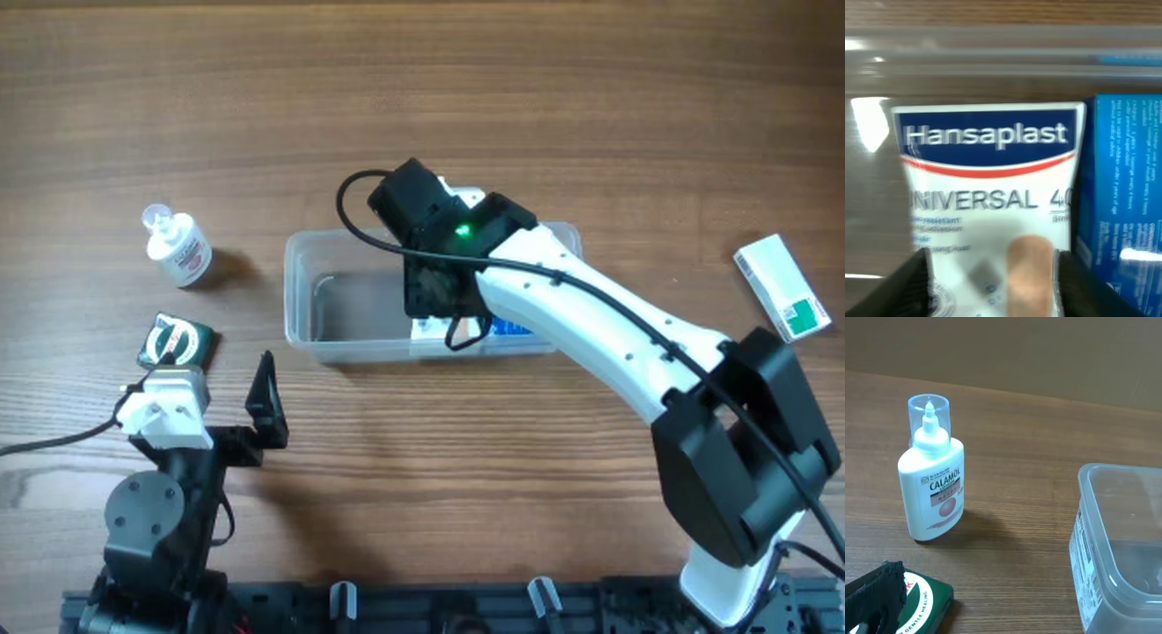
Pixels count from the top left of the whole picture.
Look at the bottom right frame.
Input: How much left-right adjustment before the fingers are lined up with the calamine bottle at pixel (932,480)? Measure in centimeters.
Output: left: 9
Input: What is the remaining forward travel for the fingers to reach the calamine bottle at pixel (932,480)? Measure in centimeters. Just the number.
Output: 14
